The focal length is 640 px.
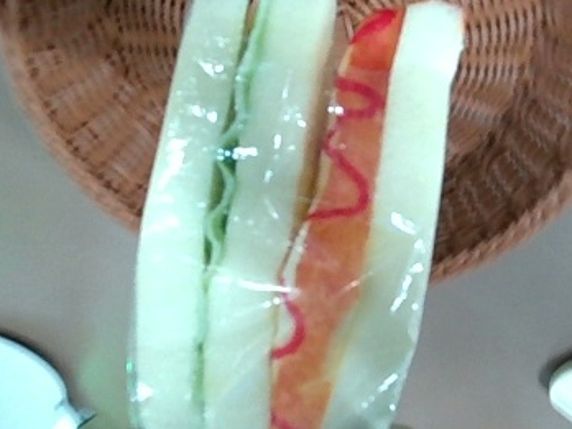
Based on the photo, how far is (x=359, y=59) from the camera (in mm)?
122

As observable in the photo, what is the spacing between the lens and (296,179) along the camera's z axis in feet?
0.38

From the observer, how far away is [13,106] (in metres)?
0.39

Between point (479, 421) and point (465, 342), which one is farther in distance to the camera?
point (479, 421)

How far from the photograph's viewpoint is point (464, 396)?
539 millimetres

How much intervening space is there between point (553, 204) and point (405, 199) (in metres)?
0.24

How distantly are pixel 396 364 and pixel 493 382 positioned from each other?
0.45m

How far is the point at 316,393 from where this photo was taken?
111mm

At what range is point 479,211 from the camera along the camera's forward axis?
1.144ft

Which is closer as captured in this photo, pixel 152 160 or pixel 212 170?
pixel 212 170

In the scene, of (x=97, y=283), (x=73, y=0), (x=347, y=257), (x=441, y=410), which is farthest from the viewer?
(x=441, y=410)

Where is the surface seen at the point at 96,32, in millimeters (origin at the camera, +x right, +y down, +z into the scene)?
(-95, -92, 329)

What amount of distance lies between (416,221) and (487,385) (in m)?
0.46

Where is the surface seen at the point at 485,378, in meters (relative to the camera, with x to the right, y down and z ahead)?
(0.166, 0.137, 0.520)

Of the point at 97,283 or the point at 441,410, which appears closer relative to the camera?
the point at 97,283

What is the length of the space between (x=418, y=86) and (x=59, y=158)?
10.16 inches

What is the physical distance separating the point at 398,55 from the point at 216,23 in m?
0.04

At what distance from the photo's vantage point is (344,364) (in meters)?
0.11

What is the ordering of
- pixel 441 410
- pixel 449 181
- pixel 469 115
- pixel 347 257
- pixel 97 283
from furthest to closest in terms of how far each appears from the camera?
pixel 441 410 > pixel 97 283 > pixel 449 181 > pixel 469 115 > pixel 347 257

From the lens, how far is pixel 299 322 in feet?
0.37

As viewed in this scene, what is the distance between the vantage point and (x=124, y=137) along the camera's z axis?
0.36 meters

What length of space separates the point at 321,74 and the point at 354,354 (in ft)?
0.17

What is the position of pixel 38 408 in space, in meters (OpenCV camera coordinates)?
(-0.202, 0.160, 0.554)
